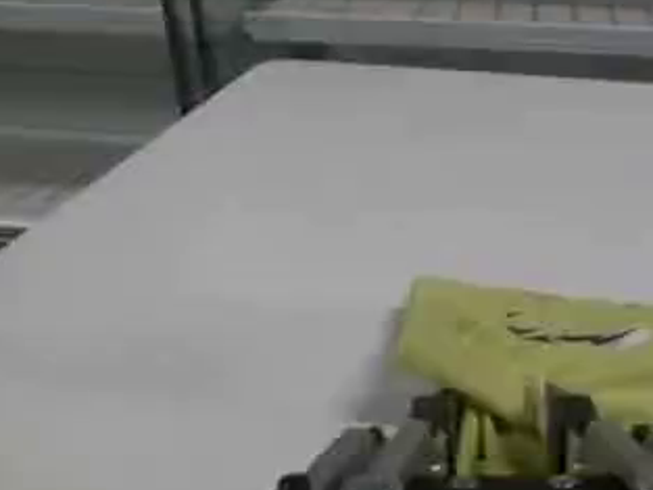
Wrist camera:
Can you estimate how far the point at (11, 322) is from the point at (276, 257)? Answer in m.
It comes to 0.096 metres.

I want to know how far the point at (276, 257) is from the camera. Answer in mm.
Its depth is about 291 millimetres.

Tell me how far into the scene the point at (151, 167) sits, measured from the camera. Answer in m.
The point at (151, 167) sits about 0.374 metres away.

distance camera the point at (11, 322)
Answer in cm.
Estimated at 27.3 centimetres.

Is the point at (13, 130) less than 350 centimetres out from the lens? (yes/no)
yes

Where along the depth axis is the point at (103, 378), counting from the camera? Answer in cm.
23.9 centimetres, roughly.

